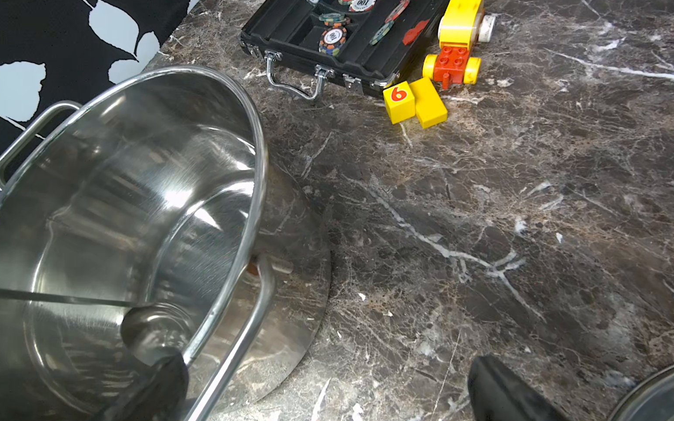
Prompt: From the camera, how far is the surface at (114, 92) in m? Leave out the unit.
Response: 0.243

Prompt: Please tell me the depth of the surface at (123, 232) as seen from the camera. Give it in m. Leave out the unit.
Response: 0.312

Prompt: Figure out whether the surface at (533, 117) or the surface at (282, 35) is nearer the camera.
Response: surface at (533, 117)

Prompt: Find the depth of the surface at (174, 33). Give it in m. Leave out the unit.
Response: 0.592

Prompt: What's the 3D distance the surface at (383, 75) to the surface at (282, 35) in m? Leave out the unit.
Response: 0.201

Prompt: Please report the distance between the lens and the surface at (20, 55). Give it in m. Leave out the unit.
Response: 0.457

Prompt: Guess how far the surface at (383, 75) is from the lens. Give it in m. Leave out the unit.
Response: 0.357

